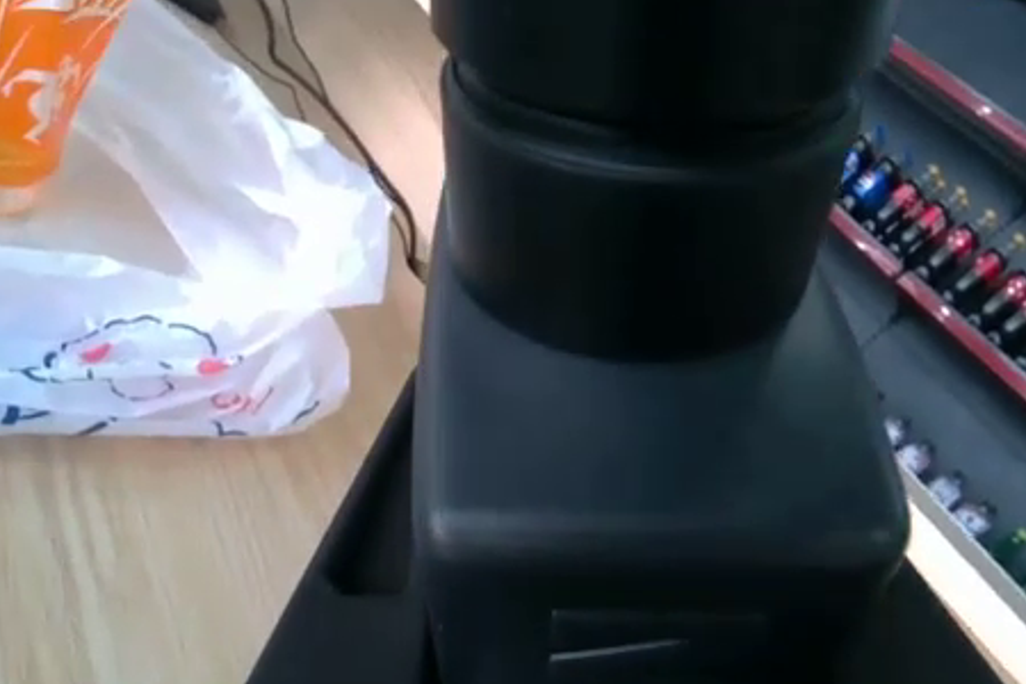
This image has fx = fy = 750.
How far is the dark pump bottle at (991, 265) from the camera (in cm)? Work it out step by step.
True size ≈ 20.7 cm
Endpoints: (952, 304), (1022, 235)
Size in pixels = √((1022 - 952)² + (304 - 235)²) = 98 px
Distance = focal length · true size / size in pixels = 750 · 20.7 / 98 = 158.4 cm
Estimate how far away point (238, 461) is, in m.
0.299
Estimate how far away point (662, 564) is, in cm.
6.1
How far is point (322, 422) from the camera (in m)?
0.356
